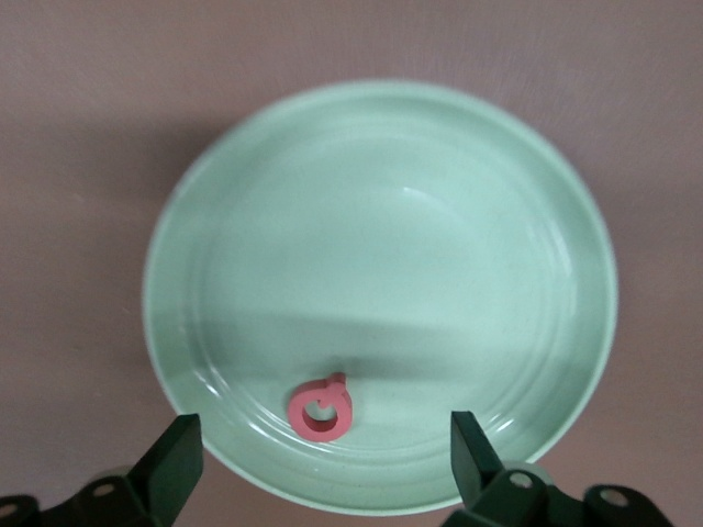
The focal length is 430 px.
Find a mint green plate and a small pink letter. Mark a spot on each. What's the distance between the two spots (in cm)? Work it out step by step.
Mint green plate: at (438, 175), depth ≈ 18.1 cm
Small pink letter: at (321, 407), depth ≈ 20.7 cm
Offset in the image plane ≈ 12.0 cm
Depth offset = 20.7 − 18.1 = 2.6 cm
Total distance = √(offset in the image plane² + depth offset²) = √(12.0² + 2.6²) = 12.3 cm
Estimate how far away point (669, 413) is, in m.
0.21
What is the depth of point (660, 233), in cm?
18.9
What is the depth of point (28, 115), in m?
0.18
